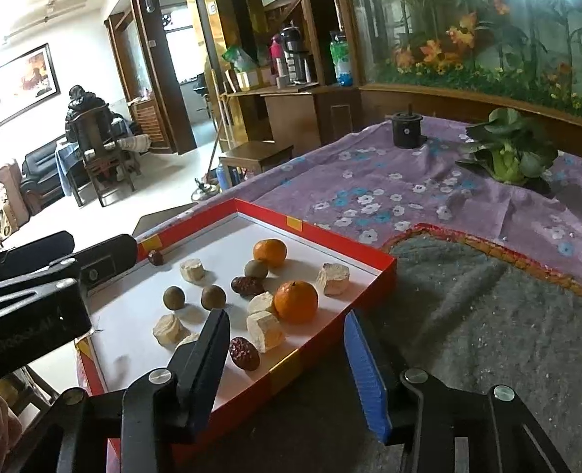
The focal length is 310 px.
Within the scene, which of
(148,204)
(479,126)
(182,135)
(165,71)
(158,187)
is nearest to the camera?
(479,126)

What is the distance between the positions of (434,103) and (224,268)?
4.292 feet

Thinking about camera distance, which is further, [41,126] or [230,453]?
[41,126]

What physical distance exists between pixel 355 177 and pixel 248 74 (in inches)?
68.24

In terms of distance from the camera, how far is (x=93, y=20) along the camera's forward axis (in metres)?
3.16

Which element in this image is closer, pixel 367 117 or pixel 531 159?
pixel 531 159

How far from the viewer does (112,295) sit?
308 mm

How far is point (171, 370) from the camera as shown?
0.244 feet

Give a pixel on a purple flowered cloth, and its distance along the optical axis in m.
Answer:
[379, 191], 0.431 m

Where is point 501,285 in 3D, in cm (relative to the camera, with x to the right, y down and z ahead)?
(19.9, 4.5, 23.7)

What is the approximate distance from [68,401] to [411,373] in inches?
3.78

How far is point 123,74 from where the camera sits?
3.72m

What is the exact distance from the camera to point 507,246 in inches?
10.73

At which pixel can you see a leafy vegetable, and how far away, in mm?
[510,158], 357 mm

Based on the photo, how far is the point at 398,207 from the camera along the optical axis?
1.245 ft

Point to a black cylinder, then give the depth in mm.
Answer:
(408, 131), 542 mm

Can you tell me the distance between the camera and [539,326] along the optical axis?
0.622 ft

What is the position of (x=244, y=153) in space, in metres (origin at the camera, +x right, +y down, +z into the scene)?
(-0.255, -0.458, 1.629)

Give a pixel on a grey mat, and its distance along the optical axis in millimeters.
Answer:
(502,334), 197 millimeters

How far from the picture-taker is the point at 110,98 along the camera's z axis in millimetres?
3834

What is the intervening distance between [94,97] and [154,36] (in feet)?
3.78
